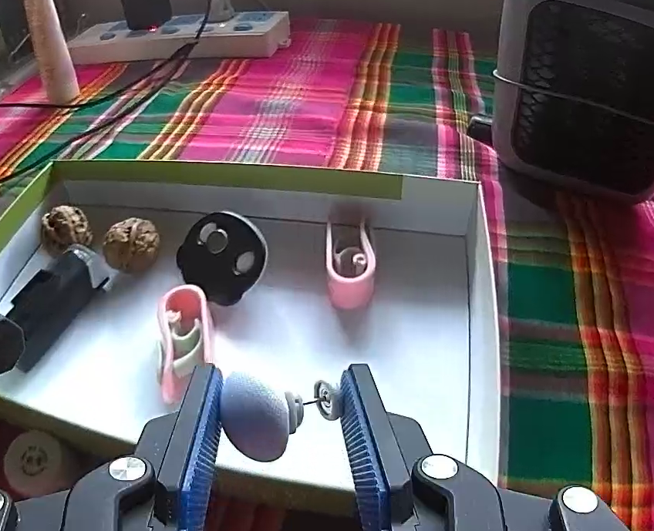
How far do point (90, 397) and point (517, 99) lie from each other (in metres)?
0.26

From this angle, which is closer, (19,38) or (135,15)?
(135,15)

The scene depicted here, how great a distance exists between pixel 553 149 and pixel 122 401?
25.5 cm

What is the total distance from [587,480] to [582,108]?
0.602 ft

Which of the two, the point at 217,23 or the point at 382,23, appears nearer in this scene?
the point at 217,23

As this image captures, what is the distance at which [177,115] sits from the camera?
13.30 inches

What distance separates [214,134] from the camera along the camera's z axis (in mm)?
316

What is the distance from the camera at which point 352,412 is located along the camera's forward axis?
0.10m

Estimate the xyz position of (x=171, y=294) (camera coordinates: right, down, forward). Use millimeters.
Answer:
(-65, 13, 193)

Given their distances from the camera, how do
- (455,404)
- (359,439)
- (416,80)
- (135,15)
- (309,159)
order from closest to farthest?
1. (359,439)
2. (455,404)
3. (309,159)
4. (416,80)
5. (135,15)

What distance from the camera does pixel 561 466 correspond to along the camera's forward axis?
15.5cm

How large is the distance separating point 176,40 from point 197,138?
179 millimetres

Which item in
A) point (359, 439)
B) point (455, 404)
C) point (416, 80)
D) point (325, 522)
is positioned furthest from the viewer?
point (416, 80)

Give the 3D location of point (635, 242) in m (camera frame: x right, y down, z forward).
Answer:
(0.181, -0.013, 0.236)

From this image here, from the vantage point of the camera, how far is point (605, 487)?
146 millimetres

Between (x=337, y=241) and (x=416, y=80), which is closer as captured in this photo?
(x=337, y=241)

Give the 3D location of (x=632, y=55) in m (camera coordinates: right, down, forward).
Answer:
(0.160, -0.105, 0.190)

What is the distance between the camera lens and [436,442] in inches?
6.46

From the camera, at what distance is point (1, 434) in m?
0.16

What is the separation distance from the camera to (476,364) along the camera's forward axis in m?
0.18

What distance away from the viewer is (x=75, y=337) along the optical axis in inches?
7.79

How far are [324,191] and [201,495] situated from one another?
0.17m

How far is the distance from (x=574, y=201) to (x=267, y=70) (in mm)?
276
